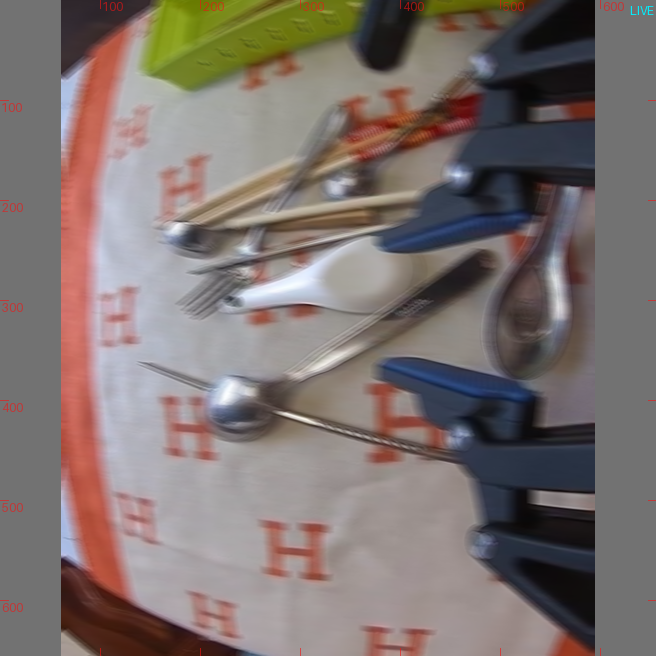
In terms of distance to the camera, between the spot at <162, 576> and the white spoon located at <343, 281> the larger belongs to the spot at <162, 576>.
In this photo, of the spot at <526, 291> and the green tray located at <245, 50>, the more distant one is the green tray located at <245, 50>.
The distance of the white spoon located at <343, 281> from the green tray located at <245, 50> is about 7.6 in.
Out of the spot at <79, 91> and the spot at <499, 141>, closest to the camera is the spot at <499, 141>.
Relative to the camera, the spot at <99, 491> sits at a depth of 10.9 in.
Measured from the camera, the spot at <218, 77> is 9.6 in away.
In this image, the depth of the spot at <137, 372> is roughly 10.2 in.
